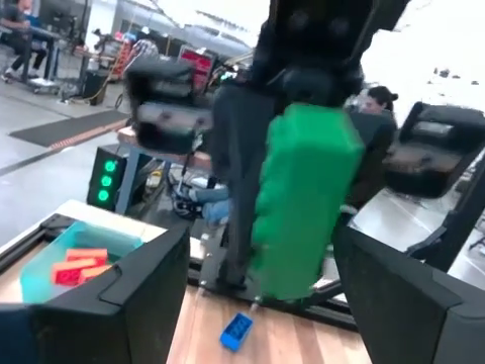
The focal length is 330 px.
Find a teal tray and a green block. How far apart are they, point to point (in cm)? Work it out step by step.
Teal tray: at (85, 236), depth ≈ 59.9 cm
Green block: at (315, 148), depth ≈ 9.4 cm
Offset in the image plane ≈ 32.2 cm
Depth offset = 59.9 − 9.4 = 50.5 cm
Straight-line distance = √(offset in the image plane² + depth offset²) = √(32.2² + 50.5²) = 59.9 cm
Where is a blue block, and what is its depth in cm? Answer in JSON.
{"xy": [237, 330], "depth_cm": 52.7}
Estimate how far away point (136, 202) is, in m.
2.42
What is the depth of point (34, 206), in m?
2.38
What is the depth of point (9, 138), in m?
3.42
